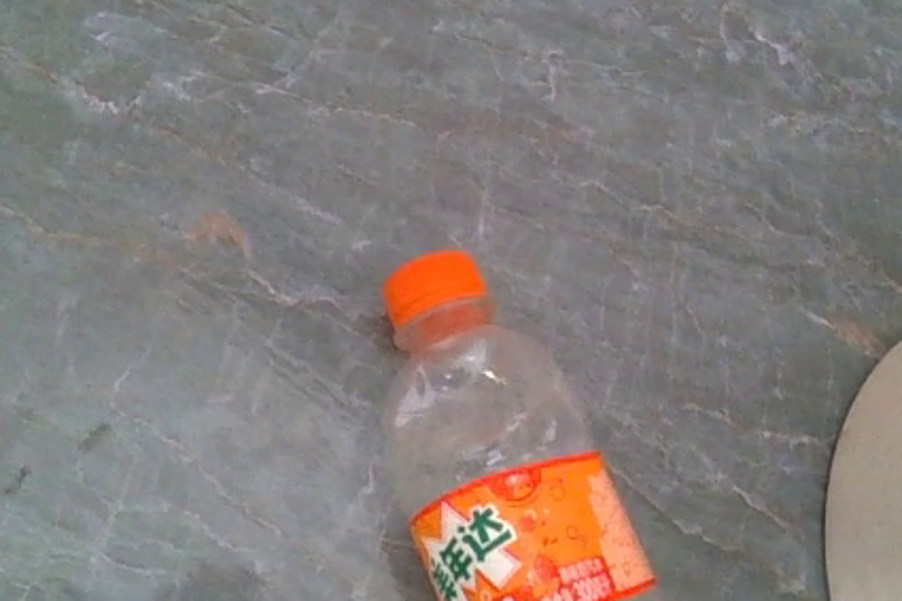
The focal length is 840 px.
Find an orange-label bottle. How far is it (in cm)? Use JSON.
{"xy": [529, 551], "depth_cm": 20.9}
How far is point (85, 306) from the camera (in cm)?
24.6
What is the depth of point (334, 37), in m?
0.292
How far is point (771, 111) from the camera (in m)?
0.339
